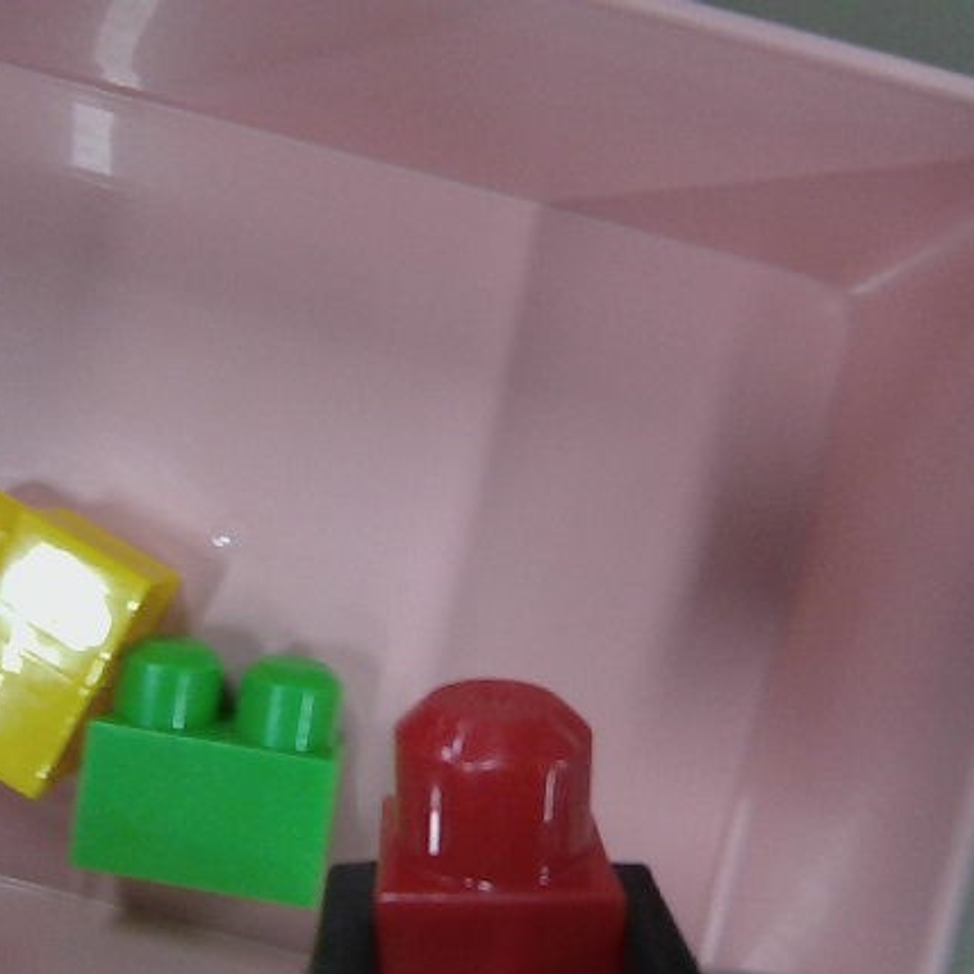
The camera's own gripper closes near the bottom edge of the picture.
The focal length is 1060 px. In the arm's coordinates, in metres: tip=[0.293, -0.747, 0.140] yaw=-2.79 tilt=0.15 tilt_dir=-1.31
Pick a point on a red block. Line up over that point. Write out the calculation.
Red block: at (499, 900)
Going straight down, the gripper lands at: (488, 929)
Gap right in the picture ≈ -0.001 m
Gap up in the picture ≈ 0.013 m
Picture right, in the arm's axes = (cos(yaw), sin(yaw)) = (cos(-2.79), sin(-2.79)) = (-0.939, -0.344)
Picture up, in the arm's axes = (-sin(yaw), cos(yaw)) = (0.344, -0.939)
Move = gap right * picture right + gap up * picture up = -0.001 * (-0.939, -0.344) + 0.013 * (0.344, -0.939) = (0.005, -0.012) m
Target = tip + move = (0.293, -0.747) + (0.005, -0.012) = (0.298, -0.759) m
Distance to move = sqrt(0.005^2 + (-0.012)^2) = 0.013 m
Lined up to begin with (within 0.02 m)? 0.013 < 0.02, so yes
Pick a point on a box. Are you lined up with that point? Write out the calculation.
Box: at (624, 353)
Going straight down, the gripper lands at: (488, 929)
Gap right in the picture ≈ 0.050 m
Gap up in the picture ≈ 0.116 m
Picture right, in the arm's axes = (cos(yaw), sin(yaw)) = (cos(-2.79), sin(-2.79)) = (-0.939, -0.344)
Picture up, in the arm's axes = (-sin(yaw), cos(yaw)) = (0.344, -0.939)
Move = gap right * picture right + gap up * picture up = 0.050 * (-0.939, -0.344) + 0.116 * (0.344, -0.939) = (-0.007, -0.126) m
Target = tip + move = (0.293, -0.747) + (-0.007, -0.126) = (0.286, -0.873) m
Distance to move = sqrt((-0.007)^2 + (-0.126)^2) = 0.126 m
Lined up (within 0.02 m)? 0.126 >= 0.02, so no
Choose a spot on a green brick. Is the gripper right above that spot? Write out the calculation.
Green brick: at (205, 797)
Going straight down, the gripper lands at: (488, 929)
Gap right in the picture ≈ -0.062 m
Gap up in the picture ≈ 0.002 m
Picture right, in the arm's axes = (cos(yaw), sin(yaw)) = (cos(-2.79), sin(-2.79)) = (-0.939, -0.344)
Picture up, in the arm's axes = (-sin(yaw), cos(yaw)) = (0.344, -0.939)
Move = gap right * picture right + gap up * picture up = -0.062 * (-0.939, -0.344) + 0.002 * (0.344, -0.939) = (0.059, 0.019) m
Target = tip + move = (0.293, -0.747) + (0.059, 0.019) = (0.352, -0.728) m
Distance to move = sqrt(0.059^2 + 0.019^2) = 0.062 m
Lined up (within 0.02 m)? 0.062 >= 0.02, so no
